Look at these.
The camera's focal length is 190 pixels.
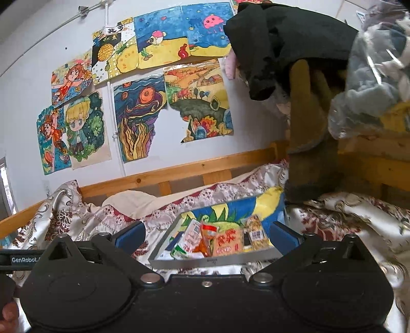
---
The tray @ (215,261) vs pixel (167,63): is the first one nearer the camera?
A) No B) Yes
B
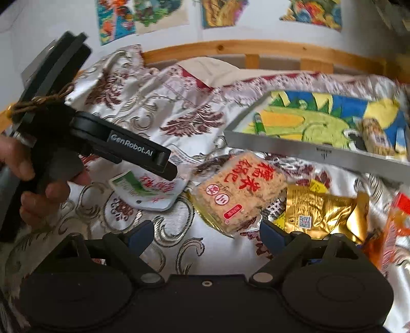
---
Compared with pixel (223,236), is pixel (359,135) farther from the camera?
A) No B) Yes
B
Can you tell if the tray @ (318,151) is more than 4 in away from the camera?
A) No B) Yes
B
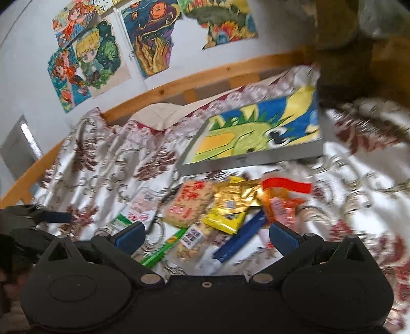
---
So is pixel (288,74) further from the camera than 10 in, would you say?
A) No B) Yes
B
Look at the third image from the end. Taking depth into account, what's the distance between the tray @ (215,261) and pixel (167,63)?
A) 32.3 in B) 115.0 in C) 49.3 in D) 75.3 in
A
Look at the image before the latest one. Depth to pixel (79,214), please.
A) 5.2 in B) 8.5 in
B
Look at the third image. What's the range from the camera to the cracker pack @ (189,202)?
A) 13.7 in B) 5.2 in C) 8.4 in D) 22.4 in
A
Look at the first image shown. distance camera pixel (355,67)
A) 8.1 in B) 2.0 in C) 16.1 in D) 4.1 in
A
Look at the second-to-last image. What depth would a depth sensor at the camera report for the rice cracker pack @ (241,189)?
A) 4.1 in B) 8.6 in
B
